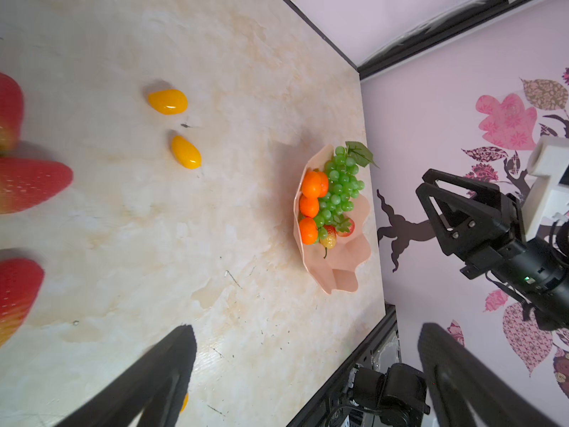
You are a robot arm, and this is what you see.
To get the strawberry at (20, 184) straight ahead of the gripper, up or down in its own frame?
Up.

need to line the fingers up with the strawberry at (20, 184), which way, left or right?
Left.

